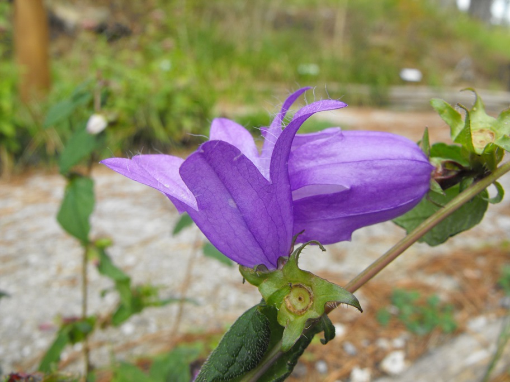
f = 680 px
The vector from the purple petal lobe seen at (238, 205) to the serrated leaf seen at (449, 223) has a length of 37 millimetres.
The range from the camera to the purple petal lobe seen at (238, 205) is 87 millimetres.
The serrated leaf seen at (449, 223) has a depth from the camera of 106 millimetres.
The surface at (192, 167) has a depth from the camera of 82 millimetres.
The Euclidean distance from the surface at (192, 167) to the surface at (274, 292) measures 20 millimetres.
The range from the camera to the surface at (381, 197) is 95 millimetres.
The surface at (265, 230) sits 90 millimetres from the camera.
